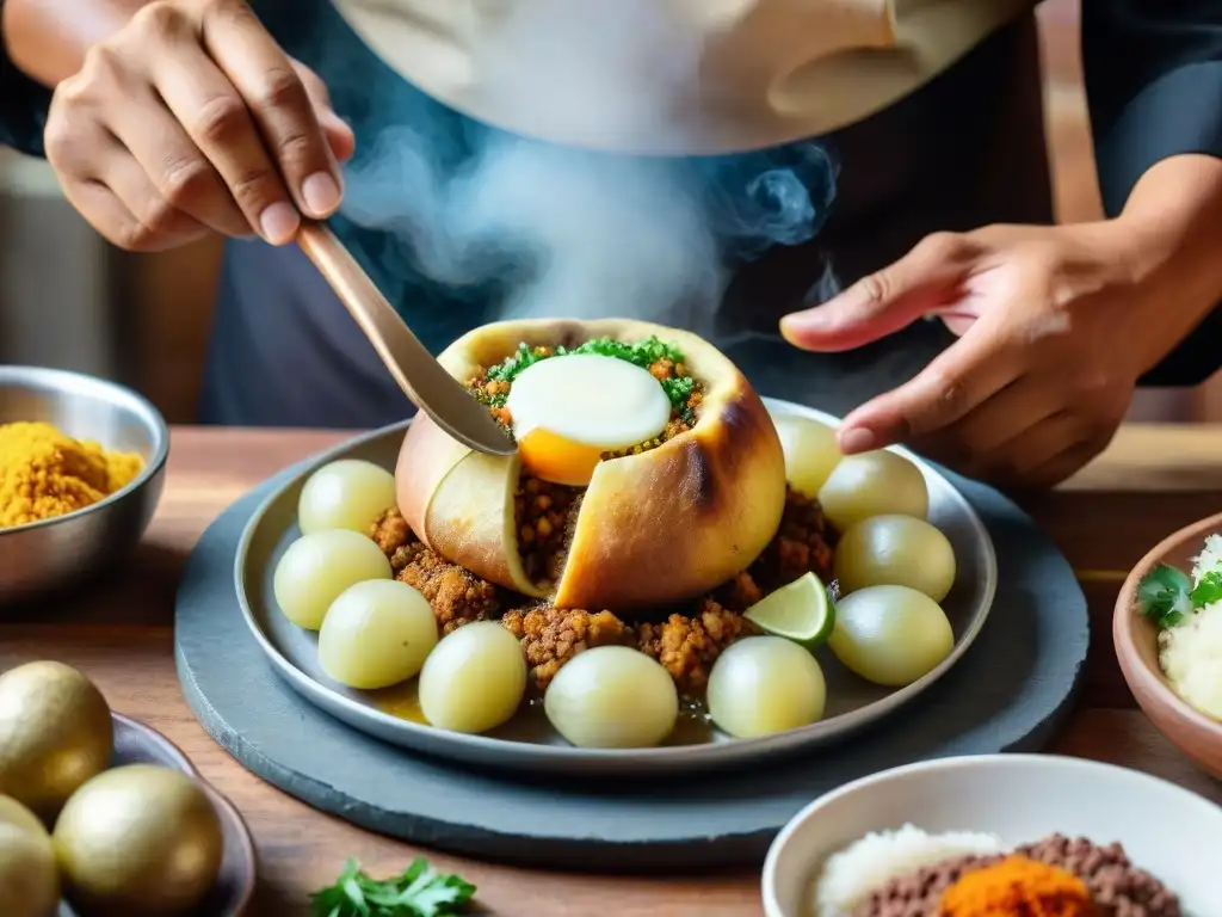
the raw potato near [612, 700] to the stuffed potato near [627, 492] dist: 8.8 centimeters.
the round metal tray camera distance: 79.1 centimeters.
sensor-to-metal spoon distance: 84.1 centimeters.
proximity winner the spot at pixel [309, 297] vs the raw potato near [612, 700]: The raw potato near [612, 700].
